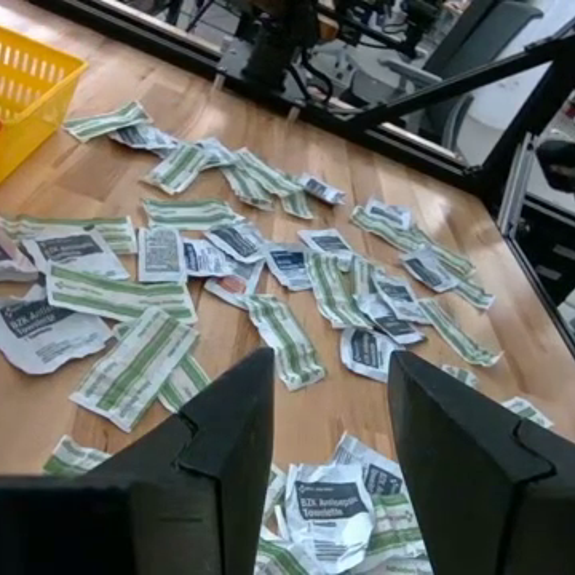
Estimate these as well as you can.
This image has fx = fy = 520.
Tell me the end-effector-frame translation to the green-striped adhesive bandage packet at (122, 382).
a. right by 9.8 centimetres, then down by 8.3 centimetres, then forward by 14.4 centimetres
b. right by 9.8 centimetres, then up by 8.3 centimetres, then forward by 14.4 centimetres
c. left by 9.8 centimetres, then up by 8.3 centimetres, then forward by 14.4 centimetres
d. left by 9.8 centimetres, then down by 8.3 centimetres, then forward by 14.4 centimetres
d
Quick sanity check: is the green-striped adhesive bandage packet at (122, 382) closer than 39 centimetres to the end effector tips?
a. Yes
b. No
a
